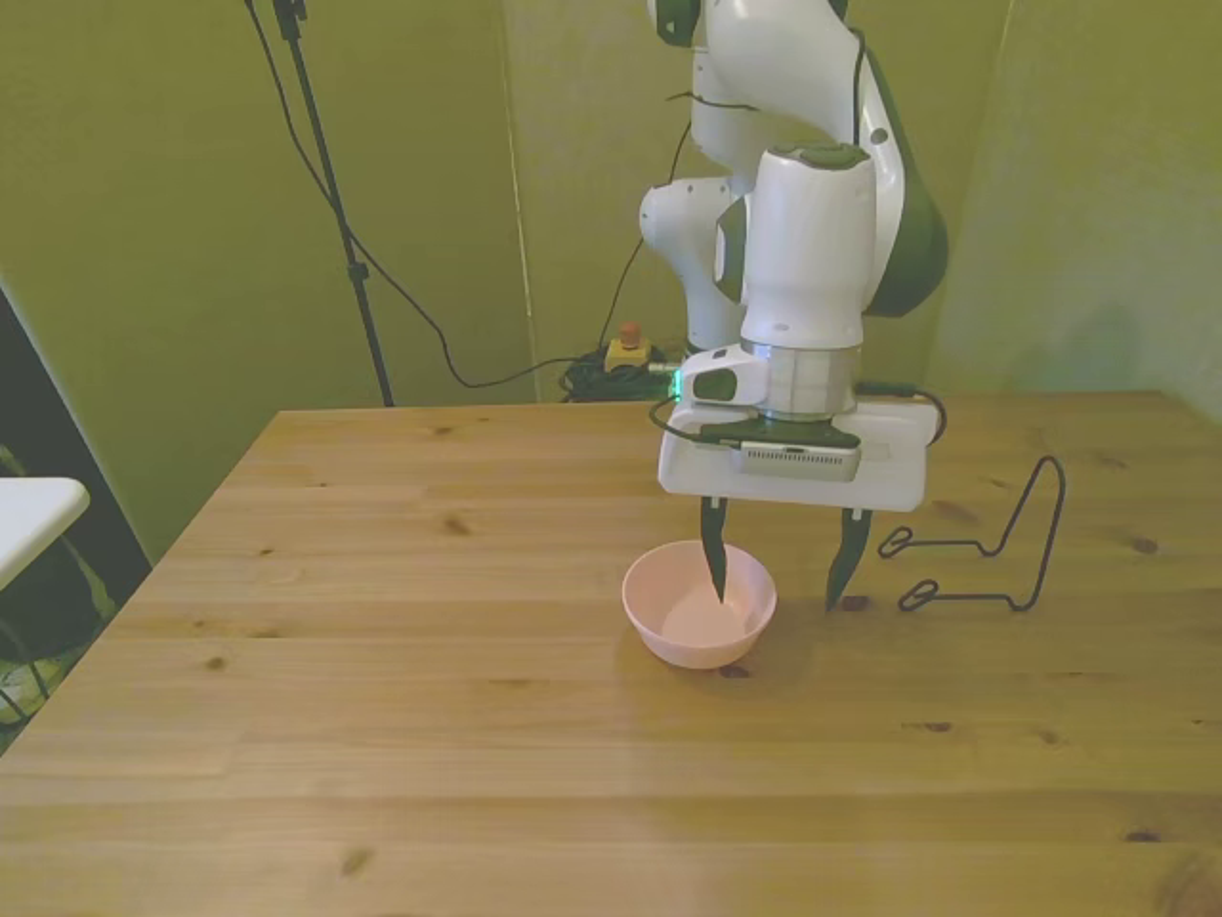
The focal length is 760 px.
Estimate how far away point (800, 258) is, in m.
0.487
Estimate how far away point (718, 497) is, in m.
0.591
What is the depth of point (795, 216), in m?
0.482
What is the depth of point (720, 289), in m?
0.577
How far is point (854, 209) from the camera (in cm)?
48.1
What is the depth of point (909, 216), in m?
0.565
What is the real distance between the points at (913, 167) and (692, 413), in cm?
27.2
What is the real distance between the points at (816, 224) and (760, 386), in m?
0.112
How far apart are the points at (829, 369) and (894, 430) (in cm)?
7.2
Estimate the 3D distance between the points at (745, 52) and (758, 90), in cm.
3.6
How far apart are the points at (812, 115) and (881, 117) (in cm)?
7.4
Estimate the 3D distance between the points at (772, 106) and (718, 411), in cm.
32.0
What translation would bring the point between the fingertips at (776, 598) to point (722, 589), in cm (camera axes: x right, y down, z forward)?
-4.5, -0.9, -0.6
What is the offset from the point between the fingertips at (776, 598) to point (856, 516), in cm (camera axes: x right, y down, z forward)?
5.0, -7.2, -5.0
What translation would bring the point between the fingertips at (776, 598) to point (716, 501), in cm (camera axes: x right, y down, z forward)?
-5.3, -8.2, -3.1
